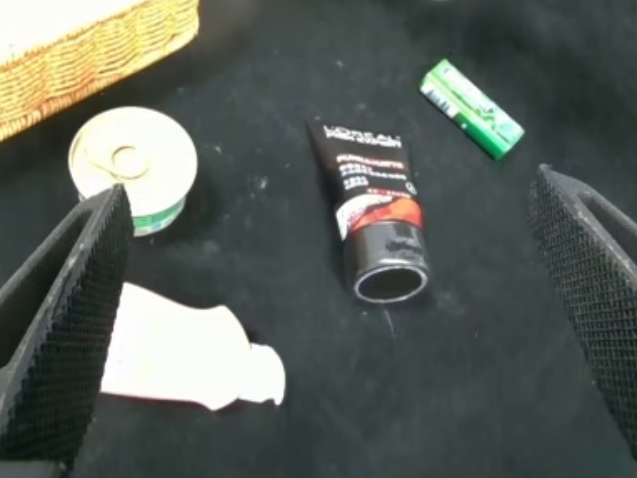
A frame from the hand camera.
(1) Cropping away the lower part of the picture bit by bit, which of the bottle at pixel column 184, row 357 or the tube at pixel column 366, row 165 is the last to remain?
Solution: the tube
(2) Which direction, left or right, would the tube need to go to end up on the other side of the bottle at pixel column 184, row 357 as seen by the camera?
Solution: left
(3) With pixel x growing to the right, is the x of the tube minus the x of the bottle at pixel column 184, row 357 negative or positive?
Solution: positive
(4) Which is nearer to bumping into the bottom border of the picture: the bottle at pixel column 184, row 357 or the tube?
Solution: the bottle
